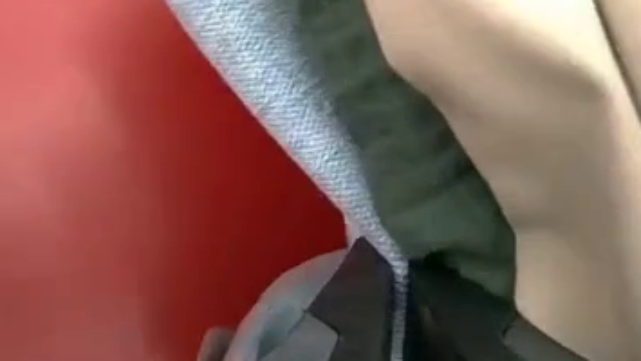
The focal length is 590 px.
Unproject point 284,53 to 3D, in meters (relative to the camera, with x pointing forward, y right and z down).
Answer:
(0.089, -0.006, -0.020)

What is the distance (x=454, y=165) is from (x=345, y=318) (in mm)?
30

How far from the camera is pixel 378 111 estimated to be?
8.9 centimetres

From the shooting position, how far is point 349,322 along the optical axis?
72 mm

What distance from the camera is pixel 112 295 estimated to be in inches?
8.01

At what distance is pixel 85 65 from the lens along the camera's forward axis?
20.6 centimetres

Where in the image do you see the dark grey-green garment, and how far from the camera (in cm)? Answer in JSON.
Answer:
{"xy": [434, 186], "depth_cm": 8.9}

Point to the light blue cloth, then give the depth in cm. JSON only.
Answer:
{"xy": [226, 33], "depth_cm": 8.7}

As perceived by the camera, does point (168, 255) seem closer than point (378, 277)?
No

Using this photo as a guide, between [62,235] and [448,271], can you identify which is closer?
[448,271]

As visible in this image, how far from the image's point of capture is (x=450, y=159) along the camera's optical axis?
0.089m

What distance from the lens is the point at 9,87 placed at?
199mm

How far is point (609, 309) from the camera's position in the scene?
0.079 metres

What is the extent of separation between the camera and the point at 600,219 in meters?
0.075

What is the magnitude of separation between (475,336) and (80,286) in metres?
0.167

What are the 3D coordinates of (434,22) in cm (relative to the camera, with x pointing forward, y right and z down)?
(7.0, 1.4, -1.9)

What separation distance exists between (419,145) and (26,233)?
0.523 feet

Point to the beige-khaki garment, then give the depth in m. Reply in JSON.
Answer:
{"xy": [531, 121], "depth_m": 0.073}

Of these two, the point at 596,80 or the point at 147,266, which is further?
the point at 147,266
